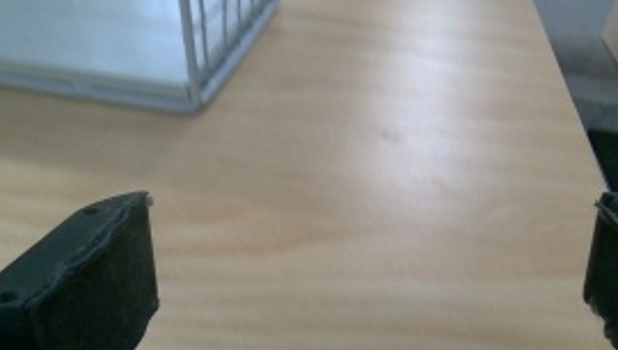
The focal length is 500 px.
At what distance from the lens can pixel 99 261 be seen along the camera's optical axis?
0.248 feet

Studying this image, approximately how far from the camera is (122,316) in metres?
0.083

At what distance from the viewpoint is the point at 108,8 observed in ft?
1.130

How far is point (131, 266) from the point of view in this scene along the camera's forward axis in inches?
3.37

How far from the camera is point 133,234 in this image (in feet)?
0.285

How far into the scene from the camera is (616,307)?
79mm

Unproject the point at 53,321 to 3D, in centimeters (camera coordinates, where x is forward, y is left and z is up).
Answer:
(6.5, 3.3, -1.9)

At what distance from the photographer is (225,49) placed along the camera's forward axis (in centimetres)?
29.5

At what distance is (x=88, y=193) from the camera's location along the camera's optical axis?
222 millimetres

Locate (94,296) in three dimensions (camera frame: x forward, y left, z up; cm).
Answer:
(7.5, 3.2, -1.8)

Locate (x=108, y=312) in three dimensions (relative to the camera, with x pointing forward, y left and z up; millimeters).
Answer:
(78, 31, -21)

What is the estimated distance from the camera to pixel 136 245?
0.088 m
